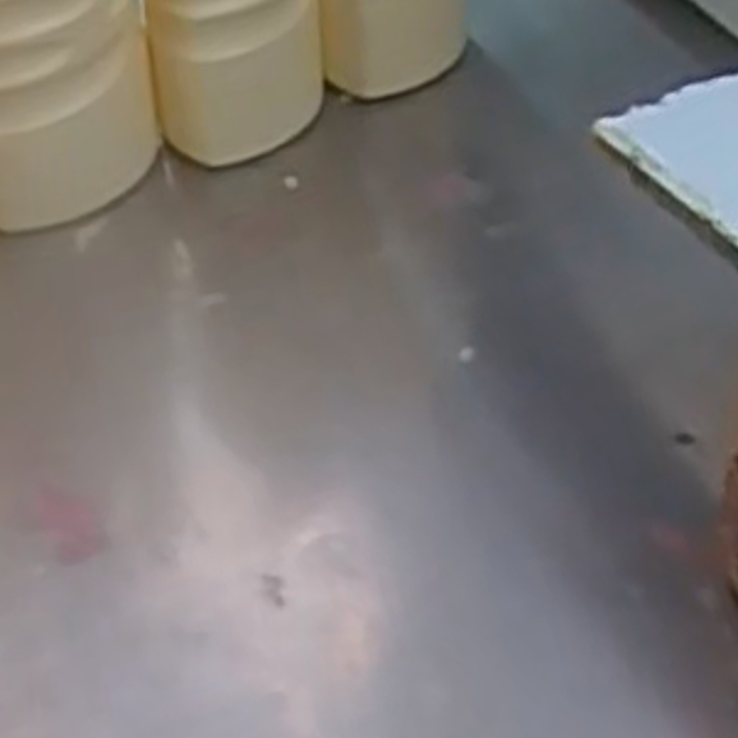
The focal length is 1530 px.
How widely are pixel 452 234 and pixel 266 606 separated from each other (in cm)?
21.5

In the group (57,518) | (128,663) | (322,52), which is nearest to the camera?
(128,663)

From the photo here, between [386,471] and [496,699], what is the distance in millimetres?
105

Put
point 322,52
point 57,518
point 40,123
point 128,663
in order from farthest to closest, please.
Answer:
point 322,52 → point 40,123 → point 57,518 → point 128,663

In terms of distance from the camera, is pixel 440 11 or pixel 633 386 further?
pixel 440 11

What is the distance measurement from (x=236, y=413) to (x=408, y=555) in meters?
0.094

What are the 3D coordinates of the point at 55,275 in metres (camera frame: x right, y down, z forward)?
(-0.133, -0.039, 0.642)

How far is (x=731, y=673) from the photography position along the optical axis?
47.4 centimetres

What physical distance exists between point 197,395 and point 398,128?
20.5cm

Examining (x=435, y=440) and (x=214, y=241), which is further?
(x=214, y=241)

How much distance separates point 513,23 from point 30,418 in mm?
373

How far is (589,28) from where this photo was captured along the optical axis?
2.565ft

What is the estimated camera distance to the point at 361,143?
27.70 inches

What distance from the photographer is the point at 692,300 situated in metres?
0.577

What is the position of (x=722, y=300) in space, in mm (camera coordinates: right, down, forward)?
(130, -26, 570)

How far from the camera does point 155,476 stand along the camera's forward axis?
0.538 metres

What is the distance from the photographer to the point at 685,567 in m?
0.501

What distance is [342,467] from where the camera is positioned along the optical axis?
1.782 ft

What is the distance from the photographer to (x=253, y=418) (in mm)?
564

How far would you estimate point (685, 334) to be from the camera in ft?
1.871

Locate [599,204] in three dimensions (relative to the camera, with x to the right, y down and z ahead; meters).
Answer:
(0.096, -0.069, 0.638)

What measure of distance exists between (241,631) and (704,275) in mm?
226

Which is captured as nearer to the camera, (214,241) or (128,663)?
(128,663)
